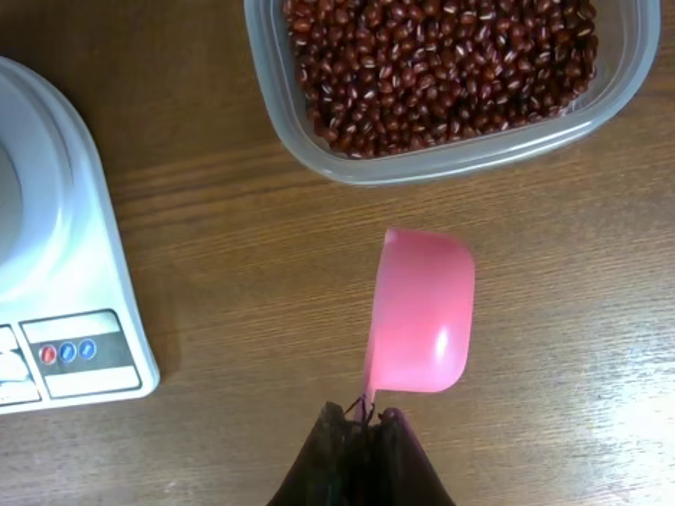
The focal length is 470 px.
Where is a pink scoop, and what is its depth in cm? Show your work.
Position in the image: (424, 283)
Edges: (412, 391), (432, 233)
Size in pixels = √((432 − 412)² + (391 − 233)²) = 159 px
Physical size ≈ 3.7 cm
Depth = focal length × physical size ÷ size in pixels = 470 × 3.7 ÷ 159 = 10.9 cm
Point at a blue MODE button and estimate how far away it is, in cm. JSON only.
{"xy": [88, 346], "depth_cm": 29.1}
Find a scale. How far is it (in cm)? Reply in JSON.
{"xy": [31, 338], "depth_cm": 29.3}
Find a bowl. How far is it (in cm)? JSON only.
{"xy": [626, 65], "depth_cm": 18.5}
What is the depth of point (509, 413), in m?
0.29
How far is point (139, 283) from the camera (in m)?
0.30
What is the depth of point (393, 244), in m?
0.11
